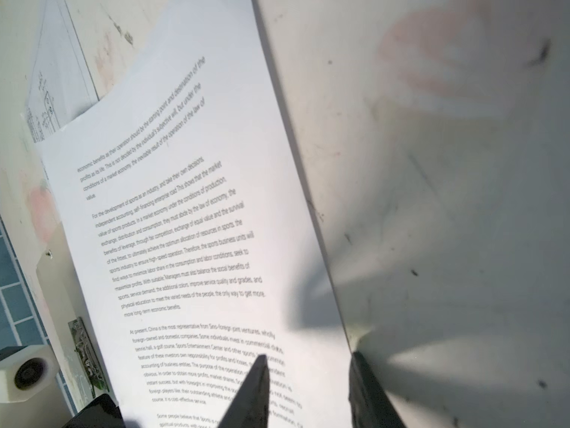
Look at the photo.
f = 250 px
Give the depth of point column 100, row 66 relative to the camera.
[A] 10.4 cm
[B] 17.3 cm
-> B
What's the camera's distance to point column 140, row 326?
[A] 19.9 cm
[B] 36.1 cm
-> A
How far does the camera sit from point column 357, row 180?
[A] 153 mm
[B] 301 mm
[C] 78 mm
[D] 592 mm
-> C
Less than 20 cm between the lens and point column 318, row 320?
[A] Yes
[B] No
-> A
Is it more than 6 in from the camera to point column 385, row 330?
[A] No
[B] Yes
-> A
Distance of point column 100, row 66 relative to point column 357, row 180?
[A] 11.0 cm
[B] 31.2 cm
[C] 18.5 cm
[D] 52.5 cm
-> C
